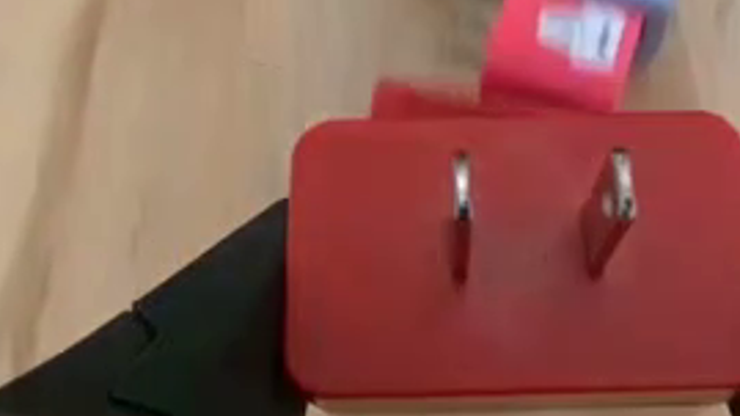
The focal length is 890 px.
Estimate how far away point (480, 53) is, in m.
0.273
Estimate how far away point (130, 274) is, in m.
0.235
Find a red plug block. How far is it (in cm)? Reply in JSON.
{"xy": [529, 265], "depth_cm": 7.7}
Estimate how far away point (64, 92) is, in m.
0.268
